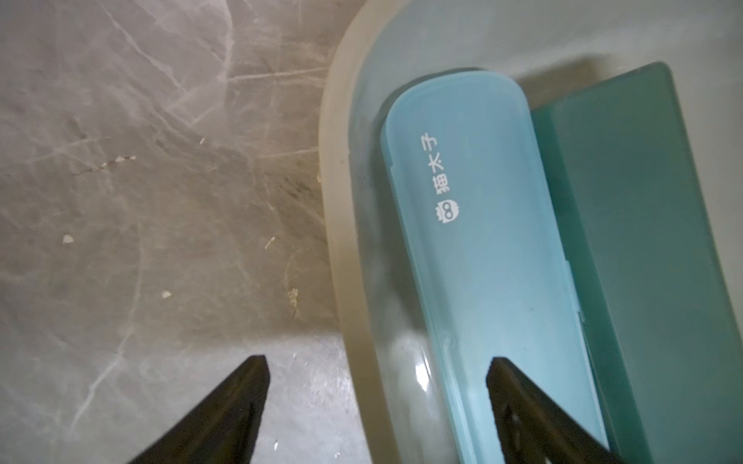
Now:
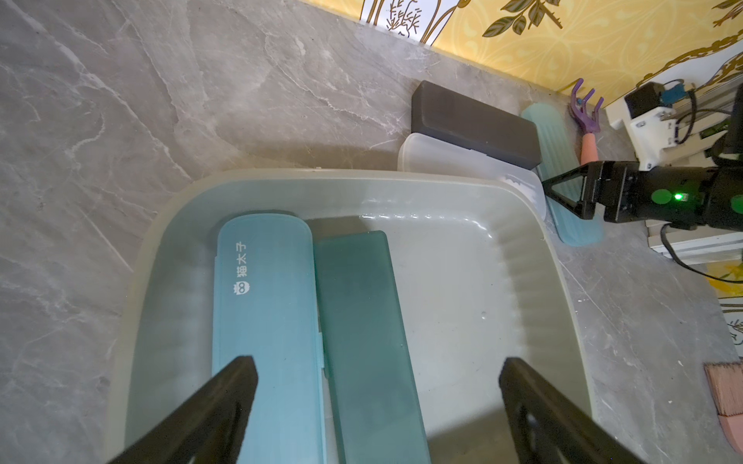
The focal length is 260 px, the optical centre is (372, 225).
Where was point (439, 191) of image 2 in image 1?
out of view
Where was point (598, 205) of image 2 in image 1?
out of view
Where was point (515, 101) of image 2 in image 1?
out of view
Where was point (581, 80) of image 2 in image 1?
out of view
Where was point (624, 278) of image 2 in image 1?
out of view
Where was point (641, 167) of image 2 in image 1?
out of view
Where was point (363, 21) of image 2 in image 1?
out of view
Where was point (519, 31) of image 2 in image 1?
out of view
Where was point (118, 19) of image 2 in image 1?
out of view
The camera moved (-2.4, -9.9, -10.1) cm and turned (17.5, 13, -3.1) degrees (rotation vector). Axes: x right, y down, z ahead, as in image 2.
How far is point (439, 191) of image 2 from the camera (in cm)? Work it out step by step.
Match in image 1: out of view, so can't triangulate
Depth by eye ≈ 25.8 cm
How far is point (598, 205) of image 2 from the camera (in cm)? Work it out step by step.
Match in image 1: out of view, so can't triangulate
Depth by eye ≈ 41.1 cm
